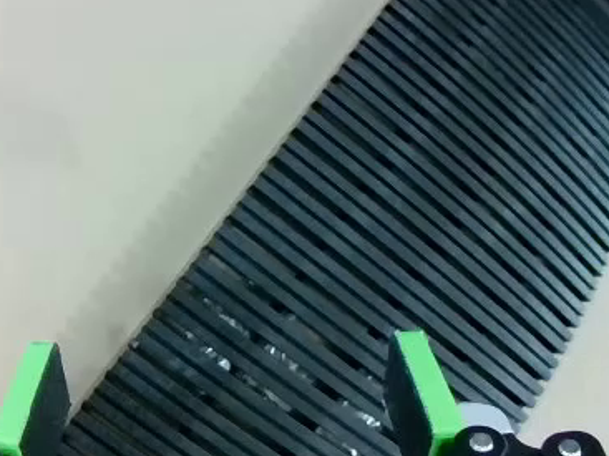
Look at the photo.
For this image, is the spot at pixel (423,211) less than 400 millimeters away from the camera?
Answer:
Yes
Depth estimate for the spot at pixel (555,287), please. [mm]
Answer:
289 millimeters
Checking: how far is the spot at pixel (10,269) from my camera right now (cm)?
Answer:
23.2 centimeters
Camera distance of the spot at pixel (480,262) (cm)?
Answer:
27.7 centimeters
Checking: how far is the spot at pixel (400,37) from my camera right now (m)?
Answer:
0.273 meters
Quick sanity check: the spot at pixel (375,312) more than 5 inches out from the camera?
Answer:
Yes
